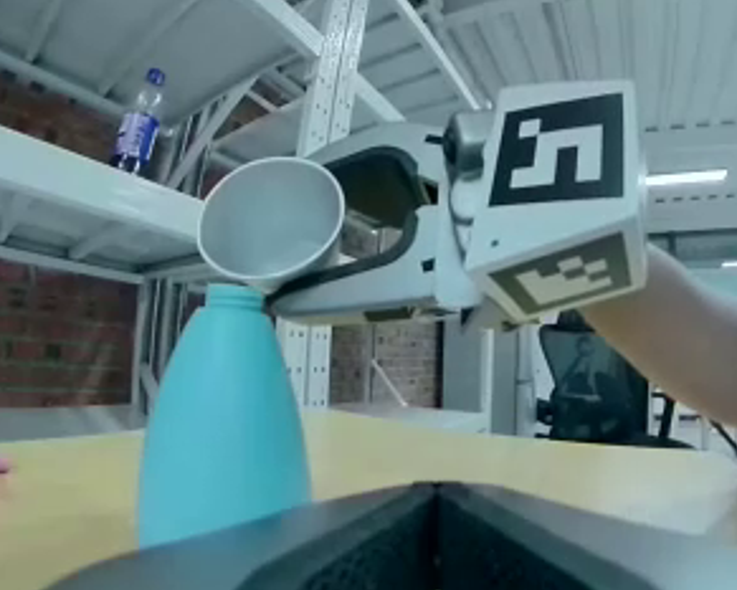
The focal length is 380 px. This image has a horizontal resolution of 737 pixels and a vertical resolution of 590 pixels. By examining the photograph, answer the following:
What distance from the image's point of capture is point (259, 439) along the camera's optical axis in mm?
151

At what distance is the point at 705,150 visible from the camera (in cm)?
248.1

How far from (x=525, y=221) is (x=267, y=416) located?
128mm

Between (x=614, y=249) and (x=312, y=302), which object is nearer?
(x=614, y=249)

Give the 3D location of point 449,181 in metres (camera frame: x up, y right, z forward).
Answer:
(0.058, 0.039, 0.183)

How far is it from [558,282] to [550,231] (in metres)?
0.031

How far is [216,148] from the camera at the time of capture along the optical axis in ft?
3.772

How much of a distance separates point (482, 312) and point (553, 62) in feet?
9.672

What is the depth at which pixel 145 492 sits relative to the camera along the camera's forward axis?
14.4 cm

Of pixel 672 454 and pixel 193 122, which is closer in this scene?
pixel 672 454

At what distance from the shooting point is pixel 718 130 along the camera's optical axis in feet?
7.781

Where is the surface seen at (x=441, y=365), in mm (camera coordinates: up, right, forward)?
(-489, 493, 2544)

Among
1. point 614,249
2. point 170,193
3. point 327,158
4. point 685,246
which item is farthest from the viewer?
point 685,246

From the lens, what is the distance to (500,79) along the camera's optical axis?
8.388 feet

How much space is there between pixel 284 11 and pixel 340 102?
0.208 meters

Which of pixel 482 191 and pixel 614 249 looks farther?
pixel 482 191

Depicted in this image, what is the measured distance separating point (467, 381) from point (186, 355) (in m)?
2.341

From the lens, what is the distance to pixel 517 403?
7.068ft

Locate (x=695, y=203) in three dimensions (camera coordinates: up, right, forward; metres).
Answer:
(1.231, 4.207, 3.790)

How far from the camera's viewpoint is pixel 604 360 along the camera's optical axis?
1624mm

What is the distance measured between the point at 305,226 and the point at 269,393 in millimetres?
107

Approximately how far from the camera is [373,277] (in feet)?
0.623

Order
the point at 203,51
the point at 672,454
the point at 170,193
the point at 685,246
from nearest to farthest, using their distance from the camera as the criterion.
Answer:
the point at 672,454
the point at 170,193
the point at 203,51
the point at 685,246
